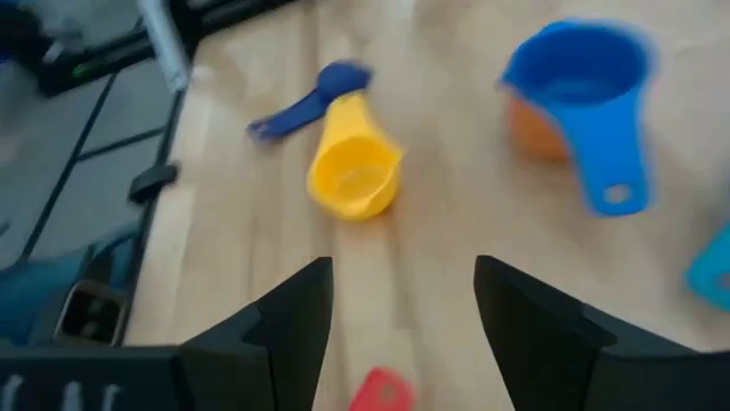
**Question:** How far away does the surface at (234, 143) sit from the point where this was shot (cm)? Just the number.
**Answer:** 37.6

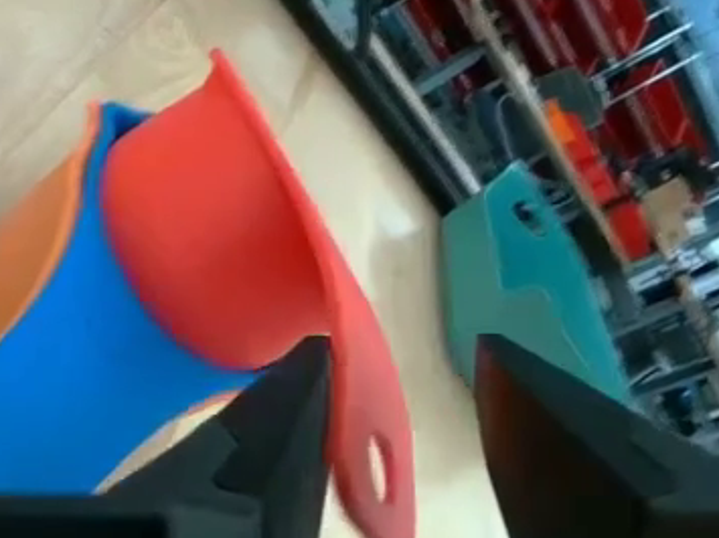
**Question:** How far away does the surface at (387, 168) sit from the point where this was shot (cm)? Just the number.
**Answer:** 50.3

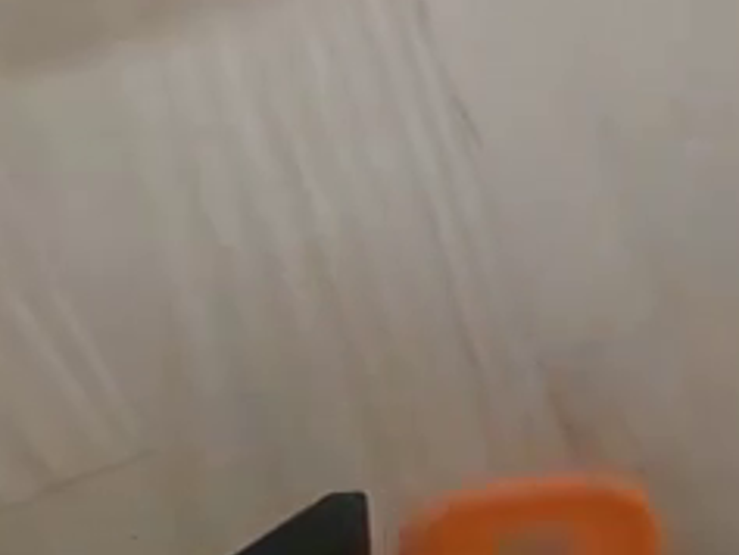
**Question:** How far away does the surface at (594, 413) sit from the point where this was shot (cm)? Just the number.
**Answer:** 11.9

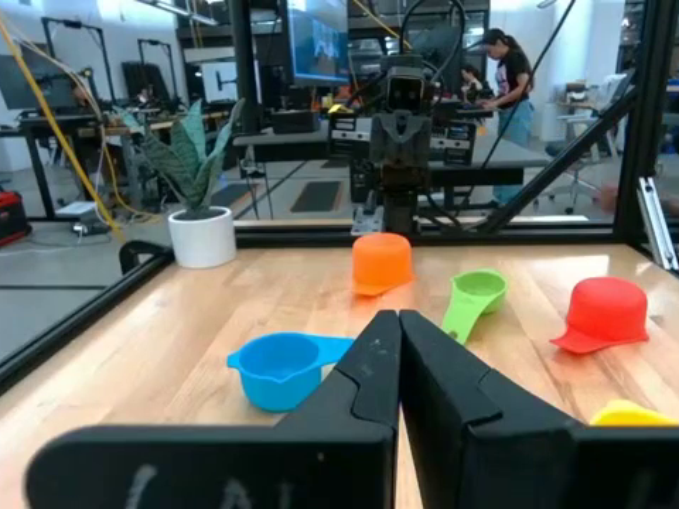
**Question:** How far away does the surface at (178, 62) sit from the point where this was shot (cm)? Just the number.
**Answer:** 506.4

